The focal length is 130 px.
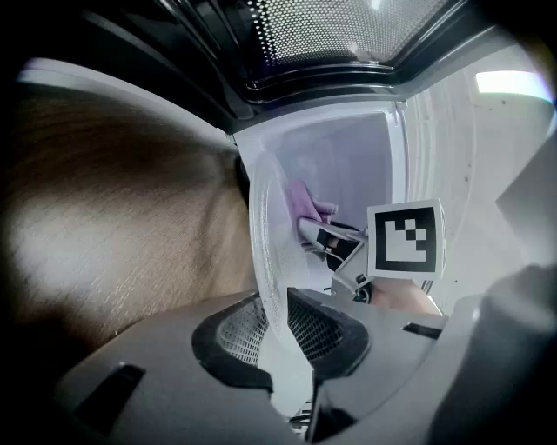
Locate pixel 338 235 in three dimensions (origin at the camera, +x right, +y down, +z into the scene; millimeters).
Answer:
(71, 13, 147)

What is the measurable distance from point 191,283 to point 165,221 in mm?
44

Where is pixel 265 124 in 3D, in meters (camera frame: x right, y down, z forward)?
(-0.014, -0.120, 0.134)

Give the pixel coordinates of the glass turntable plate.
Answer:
(265, 230)

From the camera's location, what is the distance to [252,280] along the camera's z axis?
0.546ft

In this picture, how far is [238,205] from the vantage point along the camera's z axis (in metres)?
0.171

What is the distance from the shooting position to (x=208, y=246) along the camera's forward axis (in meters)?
0.101

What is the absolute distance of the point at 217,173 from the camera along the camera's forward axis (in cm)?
13.6

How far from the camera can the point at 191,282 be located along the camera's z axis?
0.247 feet

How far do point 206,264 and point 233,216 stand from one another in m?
0.073

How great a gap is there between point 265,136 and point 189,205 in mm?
126

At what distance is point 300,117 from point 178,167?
142 millimetres

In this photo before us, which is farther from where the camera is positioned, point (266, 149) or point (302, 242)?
point (302, 242)

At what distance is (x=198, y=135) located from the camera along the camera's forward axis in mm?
110

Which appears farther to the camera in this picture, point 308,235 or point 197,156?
point 308,235

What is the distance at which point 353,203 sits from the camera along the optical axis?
360mm

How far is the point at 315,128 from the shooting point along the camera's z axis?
11.51 inches

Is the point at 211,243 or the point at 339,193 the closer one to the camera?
the point at 211,243
